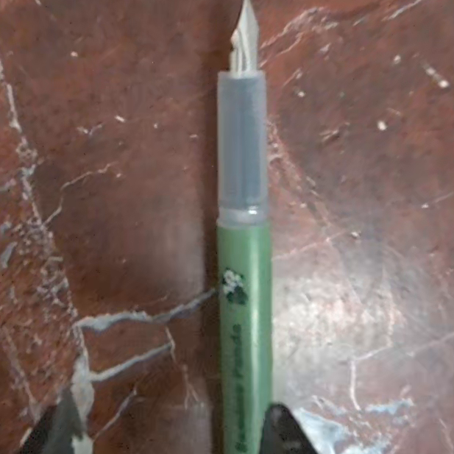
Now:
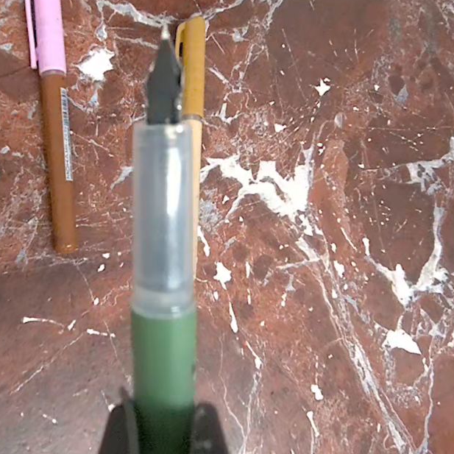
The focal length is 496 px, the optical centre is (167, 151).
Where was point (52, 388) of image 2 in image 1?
[447, 30]
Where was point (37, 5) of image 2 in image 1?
out of view
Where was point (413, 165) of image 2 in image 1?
out of view
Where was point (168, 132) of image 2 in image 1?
moved
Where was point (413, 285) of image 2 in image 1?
out of view
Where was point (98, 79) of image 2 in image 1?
out of view
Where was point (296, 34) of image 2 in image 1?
out of view
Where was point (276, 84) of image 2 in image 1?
out of view
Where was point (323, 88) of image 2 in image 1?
out of view
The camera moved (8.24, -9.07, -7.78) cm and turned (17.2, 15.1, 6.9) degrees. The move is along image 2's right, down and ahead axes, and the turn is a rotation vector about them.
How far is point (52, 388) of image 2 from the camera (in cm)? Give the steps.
Same point in image 1: (447, 30)
Lens distortion: small, but non-square pixels can throw off triangulation
Depth ≈ 21.6 cm
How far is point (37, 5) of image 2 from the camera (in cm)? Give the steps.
Same point in image 1: out of view, so can't triangulate
Depth ≈ 24.8 cm
